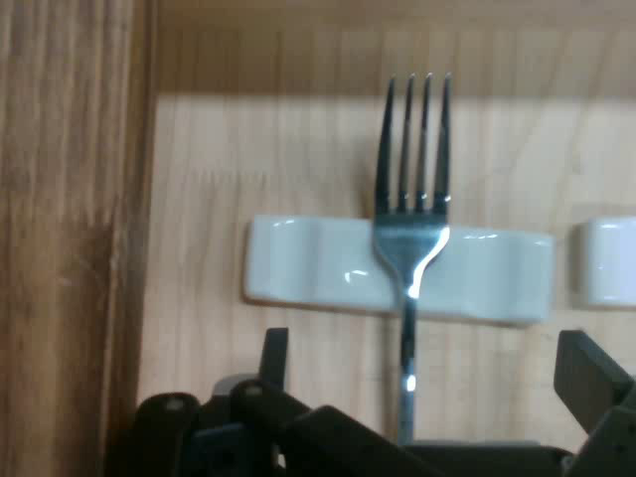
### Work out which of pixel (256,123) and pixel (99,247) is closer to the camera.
pixel (99,247)

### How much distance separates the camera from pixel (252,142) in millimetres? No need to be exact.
approx. 251 mm

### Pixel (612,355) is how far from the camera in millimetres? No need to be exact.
approx. 231 mm

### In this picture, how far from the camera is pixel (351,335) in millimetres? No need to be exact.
approx. 241 mm

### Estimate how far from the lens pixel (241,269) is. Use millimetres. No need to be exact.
approx. 247 mm

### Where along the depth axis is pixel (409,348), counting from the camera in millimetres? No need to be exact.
approx. 224 mm

